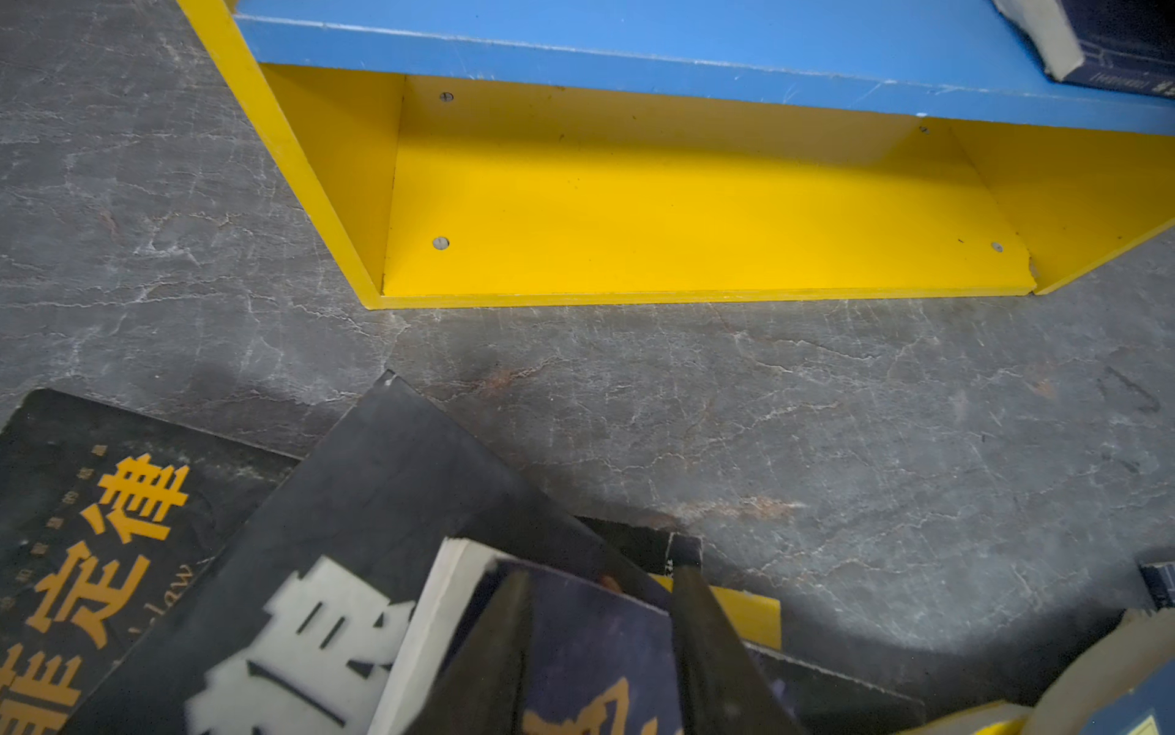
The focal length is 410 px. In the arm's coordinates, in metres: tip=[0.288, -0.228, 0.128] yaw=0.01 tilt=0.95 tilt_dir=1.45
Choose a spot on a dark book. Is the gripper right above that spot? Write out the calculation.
Dark book: at (128, 493)
Going straight down, the gripper lands at: (577, 597)
Error right in the image ≈ -0.163 m
Error up in the image ≈ 0.034 m
Image right, in the arm's axes = (cos(yaw), sin(yaw)) = (cos(0.01), sin(0.01)) = (1.000, 0.010)
Image up, in the arm's axes = (-sin(yaw), cos(yaw)) = (-0.010, 1.000)
Move = error right × image right + error up × image up = -0.163 × (1.000, 0.010) + 0.034 × (-0.010, 1.000) = (-0.163, 0.032) m
Goal = tip + move = (0.288, -0.228) + (-0.163, 0.032) = (0.125, -0.196) m
Distance to move = √((-0.163)² + 0.032²) = 0.166 m
Lined up (within 0.02 m)? 0.166 ≥ 0.02, so no
